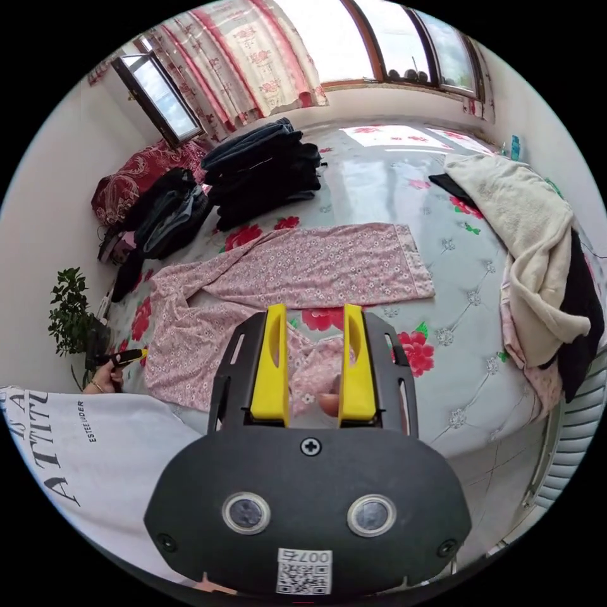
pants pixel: 304,272
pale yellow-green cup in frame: no
